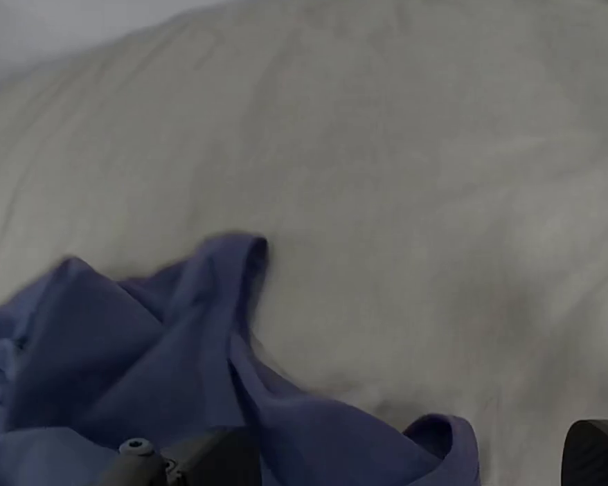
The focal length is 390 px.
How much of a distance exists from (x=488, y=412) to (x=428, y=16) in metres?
0.471

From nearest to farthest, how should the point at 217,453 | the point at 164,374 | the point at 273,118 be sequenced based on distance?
the point at 217,453, the point at 164,374, the point at 273,118

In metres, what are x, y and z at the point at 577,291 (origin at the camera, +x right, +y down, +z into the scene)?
(0.134, 0.025, 0.162)

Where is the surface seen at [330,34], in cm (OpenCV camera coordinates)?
(2.1, -25.8, 45.1)

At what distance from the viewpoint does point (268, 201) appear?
10.59 inches

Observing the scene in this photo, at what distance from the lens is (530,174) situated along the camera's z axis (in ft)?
0.709

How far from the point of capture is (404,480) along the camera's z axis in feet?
0.443

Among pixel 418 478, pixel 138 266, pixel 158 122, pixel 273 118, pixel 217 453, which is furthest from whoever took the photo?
pixel 158 122

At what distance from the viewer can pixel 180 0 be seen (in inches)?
35.70

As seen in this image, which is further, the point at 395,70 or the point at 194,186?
the point at 395,70

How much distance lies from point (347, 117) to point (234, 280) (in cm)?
16.8

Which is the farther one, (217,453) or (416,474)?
(416,474)

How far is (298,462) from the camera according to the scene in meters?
0.152

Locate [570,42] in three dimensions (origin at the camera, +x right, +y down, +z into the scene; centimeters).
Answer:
(26.8, -22.1, 31.5)

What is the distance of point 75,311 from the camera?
0.209 m

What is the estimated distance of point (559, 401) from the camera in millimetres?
136

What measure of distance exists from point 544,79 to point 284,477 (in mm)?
352

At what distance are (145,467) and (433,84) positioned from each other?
0.336 metres

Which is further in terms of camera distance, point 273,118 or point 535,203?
point 273,118

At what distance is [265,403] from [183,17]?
0.912m

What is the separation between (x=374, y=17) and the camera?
1.524 ft

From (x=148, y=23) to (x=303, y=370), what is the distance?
1.118 metres

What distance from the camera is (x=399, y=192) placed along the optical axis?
239 mm
